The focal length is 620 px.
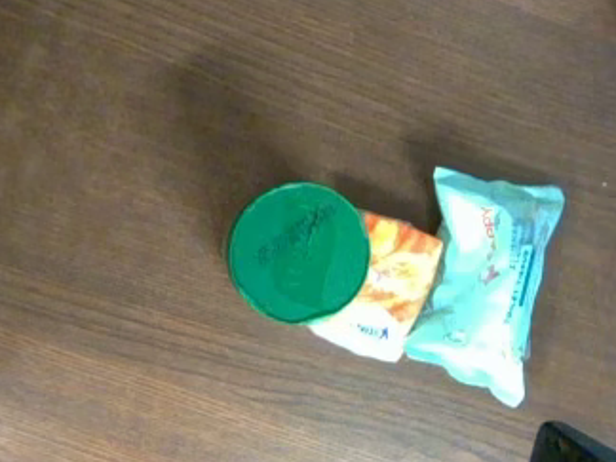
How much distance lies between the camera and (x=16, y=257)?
34.2 centimetres

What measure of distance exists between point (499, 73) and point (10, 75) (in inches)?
11.46

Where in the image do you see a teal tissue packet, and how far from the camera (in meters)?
[485,282], 0.354 meters

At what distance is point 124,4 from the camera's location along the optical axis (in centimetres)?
35.4

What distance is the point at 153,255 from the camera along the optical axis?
0.355 m

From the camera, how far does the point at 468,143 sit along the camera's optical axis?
0.387 m

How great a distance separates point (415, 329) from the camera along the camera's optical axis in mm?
352

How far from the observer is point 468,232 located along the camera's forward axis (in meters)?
0.358

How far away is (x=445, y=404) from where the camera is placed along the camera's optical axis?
1.258ft

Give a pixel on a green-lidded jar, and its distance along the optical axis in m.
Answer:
(299, 251), 0.287 m

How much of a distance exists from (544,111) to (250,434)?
10.39 inches

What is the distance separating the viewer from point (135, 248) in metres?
0.354

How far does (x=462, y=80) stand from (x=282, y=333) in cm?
18.7

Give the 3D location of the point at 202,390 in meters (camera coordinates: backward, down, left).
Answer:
(-0.359, 0.095, 0.063)

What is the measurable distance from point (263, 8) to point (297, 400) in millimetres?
234

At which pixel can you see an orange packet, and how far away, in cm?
(390, 282), 34.4 cm

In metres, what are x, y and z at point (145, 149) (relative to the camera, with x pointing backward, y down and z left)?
(-0.355, -0.048, 0.096)

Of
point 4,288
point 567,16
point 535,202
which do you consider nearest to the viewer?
point 4,288

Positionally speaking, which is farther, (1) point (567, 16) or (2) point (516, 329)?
(1) point (567, 16)

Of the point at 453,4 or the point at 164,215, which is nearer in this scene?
the point at 164,215
